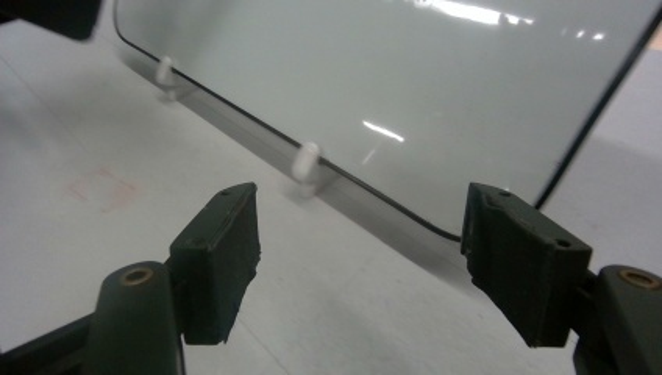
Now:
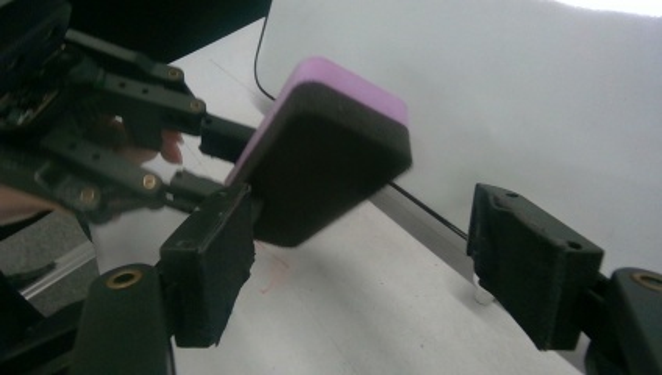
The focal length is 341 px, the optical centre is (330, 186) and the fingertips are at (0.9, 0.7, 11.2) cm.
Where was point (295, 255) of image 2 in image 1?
[142, 178]
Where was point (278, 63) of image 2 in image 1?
[141, 9]
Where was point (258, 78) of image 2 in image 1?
[119, 27]
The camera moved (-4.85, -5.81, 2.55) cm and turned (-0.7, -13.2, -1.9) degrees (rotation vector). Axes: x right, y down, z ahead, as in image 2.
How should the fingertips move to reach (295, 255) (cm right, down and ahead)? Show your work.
In image 1: (142, 178)
Lens distortion: small
Without the rotation = (142, 178) rotated by (0.7, 13.2, 1.9) degrees = (235, 170)
Disparity in y = 170 − 255 = -85 px
Pixels from centre = 170 − 186 = -16 px
Depth = (focal length × move down − pixels from centre × move ahead) / disparity = (341 × (-5.81) − (-16) × 2.55) / (-85) = (-1981.21 − (-40.8)) / (-85) = -1940.41 / (-85) = 22.8 cm
Right of the camera = (x − centre x) × depth / focal length = (295 − 330) × 22.8 / 341 = -2.3 cm
Down from the camera = (y − centre y) × depth / focal length = (255 − 186) × 22.8 / 341 = 4.6 cm
From the fingertips = (right, down, depth) − fingertips = (-2.3, 4.6, 22.8) − (0.9, 0.7, 11.2) = (-3.2, 3.9, 11.6) cm
If I closed now, would that point be between the fingertips? no
